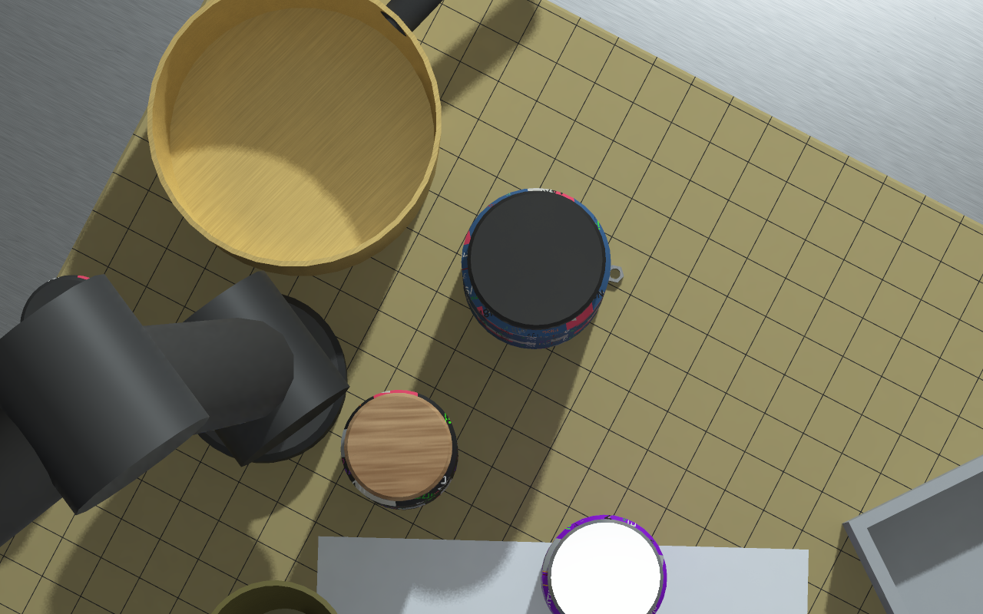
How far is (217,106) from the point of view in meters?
2.35

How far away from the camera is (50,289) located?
224.8 cm

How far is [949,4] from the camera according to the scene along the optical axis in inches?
126.69

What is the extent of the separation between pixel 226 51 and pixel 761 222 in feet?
1.10

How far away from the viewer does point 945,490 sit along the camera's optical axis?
91.86 inches

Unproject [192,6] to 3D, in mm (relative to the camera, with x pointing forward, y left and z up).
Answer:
(3218, 246, 247)

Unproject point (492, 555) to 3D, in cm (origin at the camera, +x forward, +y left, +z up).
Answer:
(233.3, -0.1, -14.8)

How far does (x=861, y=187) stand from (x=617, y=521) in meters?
0.27

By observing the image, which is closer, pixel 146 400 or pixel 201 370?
pixel 146 400

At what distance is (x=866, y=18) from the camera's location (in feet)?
10.55

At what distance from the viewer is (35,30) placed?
10.554 ft

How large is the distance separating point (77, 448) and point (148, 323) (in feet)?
1.84

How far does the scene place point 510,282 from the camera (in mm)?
2214

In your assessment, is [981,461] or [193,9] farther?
[193,9]

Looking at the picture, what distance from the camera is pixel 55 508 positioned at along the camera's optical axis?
2.34 metres

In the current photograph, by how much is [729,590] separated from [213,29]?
45.3 centimetres
